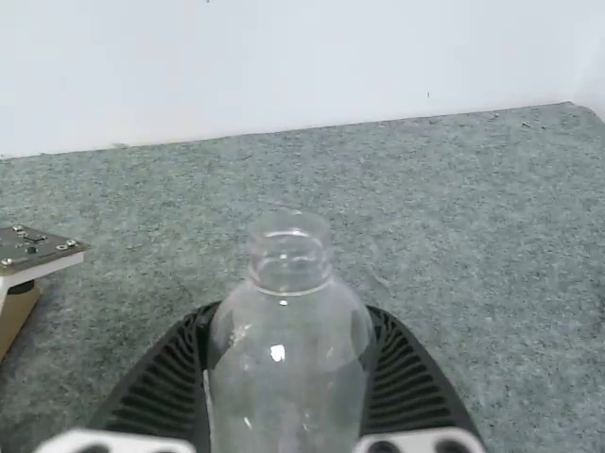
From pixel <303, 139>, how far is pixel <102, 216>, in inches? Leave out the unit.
7.8
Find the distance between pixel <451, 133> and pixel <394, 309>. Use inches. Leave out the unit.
9.2
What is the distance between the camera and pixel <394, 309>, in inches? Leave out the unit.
11.5
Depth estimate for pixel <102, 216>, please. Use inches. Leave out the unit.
13.4
